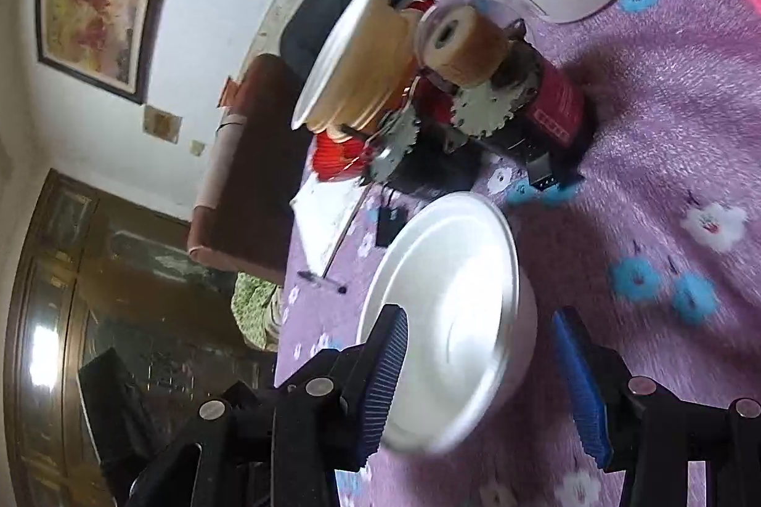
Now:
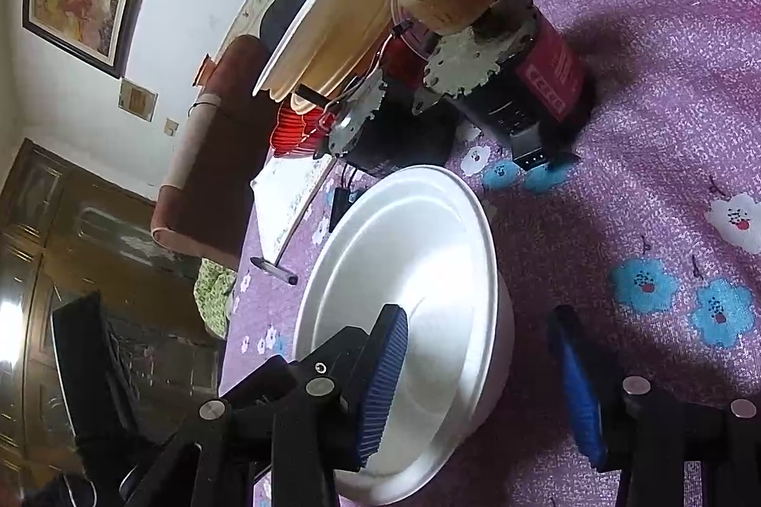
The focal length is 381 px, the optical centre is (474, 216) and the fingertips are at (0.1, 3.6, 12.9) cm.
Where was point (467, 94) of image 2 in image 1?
[488, 135]
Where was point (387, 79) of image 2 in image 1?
[419, 116]
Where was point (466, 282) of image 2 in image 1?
[495, 283]
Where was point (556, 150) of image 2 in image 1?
[565, 170]
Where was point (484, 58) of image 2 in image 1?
[499, 103]
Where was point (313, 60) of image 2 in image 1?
[347, 99]
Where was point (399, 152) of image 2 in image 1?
[434, 178]
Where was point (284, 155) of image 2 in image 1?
[327, 180]
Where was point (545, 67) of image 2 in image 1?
[550, 107]
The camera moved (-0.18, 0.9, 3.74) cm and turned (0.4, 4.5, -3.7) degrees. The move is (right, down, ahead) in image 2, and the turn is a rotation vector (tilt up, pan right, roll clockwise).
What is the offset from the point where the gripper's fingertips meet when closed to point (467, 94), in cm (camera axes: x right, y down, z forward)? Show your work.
Match in image 1: (488, 135)
Lens distortion: small
Without the rotation = (488, 135) rotated by (-0.4, -4.5, 3.7) degrees = (463, 138)
Disparity in y = 138 - 94 = 44 px
Pixels from centre = 138 - 216 = -78 px
Depth = (focal length * move down - pixels from centre * move ahead) / disparity = (381 * 0.9 - (-78) * 3.74) / 44 = (342.9 - (-291.72)) / 44 = 634.62 / 44 = 14.4 cm
Right of the camera ~ -0.3 cm
Down from the camera ~ -4.8 cm
Offset = (right, down, depth) - fingertips = (-0.3, -4.8, 14.4) - (0.1, 3.6, 12.9) = (-0.4, -8.4, 1.5) cm
Would closing now pinch that exact spot? no
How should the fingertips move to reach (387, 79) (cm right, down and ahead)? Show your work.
Match in image 1: (419, 116)
Lens distortion: too large to triangulate
Depth ~ 18.9 cm
Right of the camera ~ -4.6 cm
Down from the camera ~ -7.3 cm
Offset = (right, down, depth) - fingertips = (-4.6, -7.3, 18.9) - (0.1, 3.6, 12.9) = (-4.7, -10.9, 6.0) cm
Would closing now pinch that exact spot? no
